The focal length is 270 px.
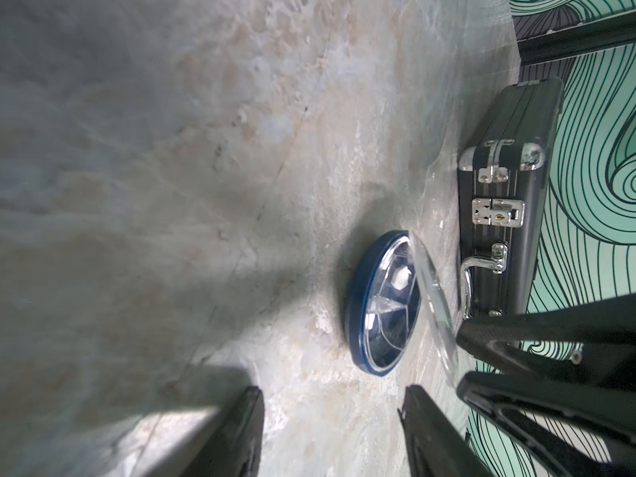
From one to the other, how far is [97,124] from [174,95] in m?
0.019

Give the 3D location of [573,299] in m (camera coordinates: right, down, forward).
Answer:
(0.474, 0.106, 0.467)

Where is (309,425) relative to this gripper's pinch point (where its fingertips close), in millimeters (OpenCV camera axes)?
(-9, 32, 33)

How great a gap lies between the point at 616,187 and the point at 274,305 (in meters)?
0.603

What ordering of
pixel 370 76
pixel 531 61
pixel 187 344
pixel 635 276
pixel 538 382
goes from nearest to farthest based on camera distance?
pixel 187 344
pixel 538 382
pixel 370 76
pixel 635 276
pixel 531 61

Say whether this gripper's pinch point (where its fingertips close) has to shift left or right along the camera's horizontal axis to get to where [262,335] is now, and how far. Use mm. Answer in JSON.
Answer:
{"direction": "left", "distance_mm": 25}

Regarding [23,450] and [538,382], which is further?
[538,382]

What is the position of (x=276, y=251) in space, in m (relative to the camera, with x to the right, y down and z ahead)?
(-0.015, 0.005, 0.100)

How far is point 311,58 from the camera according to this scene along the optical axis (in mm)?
102

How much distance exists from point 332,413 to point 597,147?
58.6 cm

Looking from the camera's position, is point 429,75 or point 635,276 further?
point 635,276

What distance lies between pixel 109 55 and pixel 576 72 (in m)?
0.650

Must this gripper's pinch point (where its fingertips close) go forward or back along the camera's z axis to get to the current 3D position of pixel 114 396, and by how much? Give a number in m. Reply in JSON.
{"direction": "back", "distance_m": 0.026}

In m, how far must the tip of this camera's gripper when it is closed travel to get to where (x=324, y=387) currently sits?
0.042

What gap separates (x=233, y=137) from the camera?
8.3cm

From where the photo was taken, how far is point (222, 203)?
8.2cm

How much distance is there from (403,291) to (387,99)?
0.336 ft

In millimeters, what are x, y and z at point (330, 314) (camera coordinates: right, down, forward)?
(6, 34, 128)

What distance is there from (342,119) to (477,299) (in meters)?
0.282

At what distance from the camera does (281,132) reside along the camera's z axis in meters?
0.095

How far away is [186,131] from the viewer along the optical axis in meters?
0.073

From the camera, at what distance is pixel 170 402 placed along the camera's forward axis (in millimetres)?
78

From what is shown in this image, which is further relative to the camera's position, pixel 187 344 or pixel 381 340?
pixel 381 340

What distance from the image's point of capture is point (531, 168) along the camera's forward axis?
21.0cm

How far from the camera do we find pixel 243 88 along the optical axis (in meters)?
0.083

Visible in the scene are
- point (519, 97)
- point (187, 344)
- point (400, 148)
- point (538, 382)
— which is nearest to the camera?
point (187, 344)

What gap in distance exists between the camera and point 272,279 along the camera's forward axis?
0.100 metres
